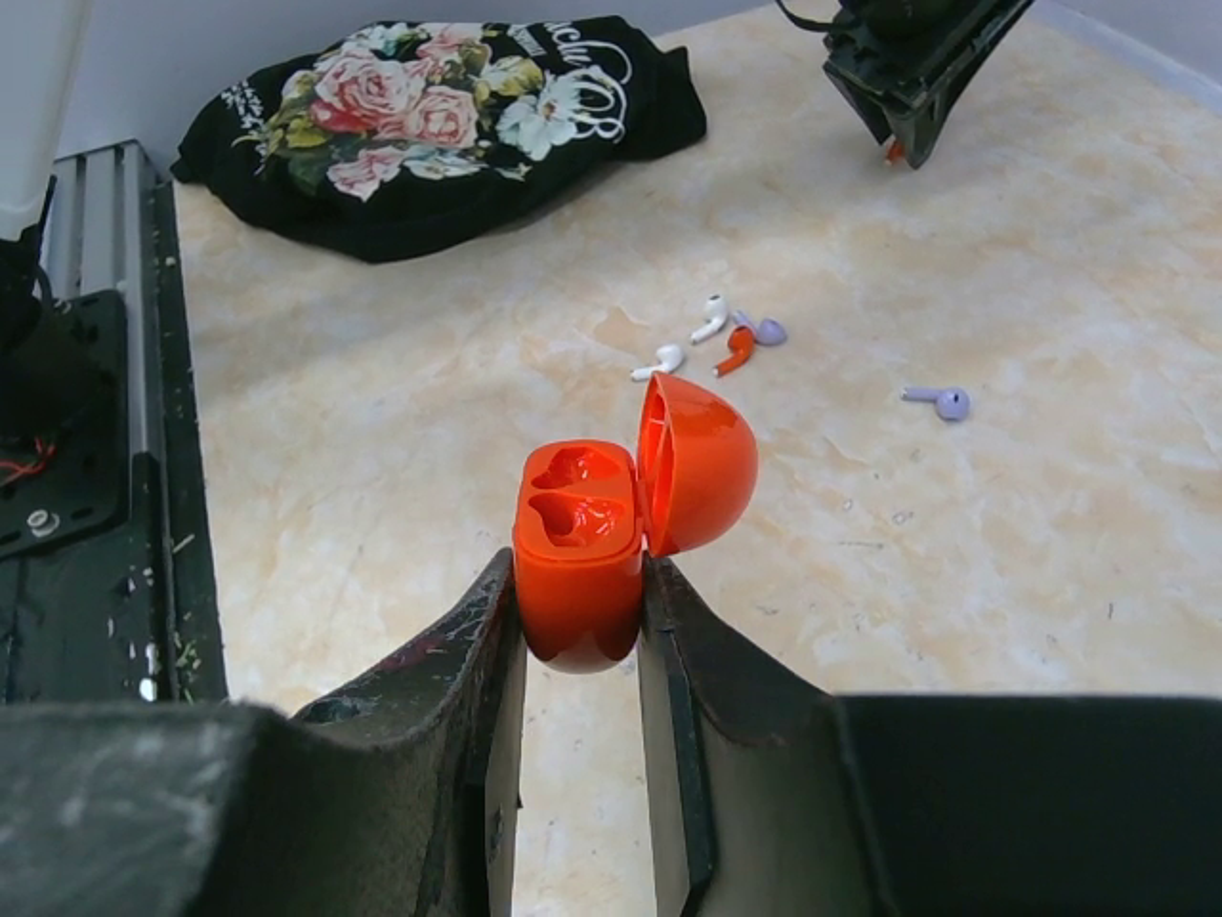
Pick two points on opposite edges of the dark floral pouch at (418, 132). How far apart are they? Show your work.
Physical size ≈ 31.9 cm
Endpoints: (231, 208), (649, 40)
Size in the image = √((649 − 231)² + (208 − 40)²) = 450 px
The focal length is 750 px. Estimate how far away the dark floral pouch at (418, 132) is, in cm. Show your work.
Depth = focal length × physical size / size in the image = 750 × 31.9 / 450 = 53.2 cm
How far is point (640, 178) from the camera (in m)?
0.53
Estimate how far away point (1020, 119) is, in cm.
53.4
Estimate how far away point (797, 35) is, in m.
0.64
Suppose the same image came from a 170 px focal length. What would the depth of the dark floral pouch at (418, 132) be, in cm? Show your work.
Depth = focal length × physical size / size in the image = 170 × 31.9 / 450 = 12.1 cm
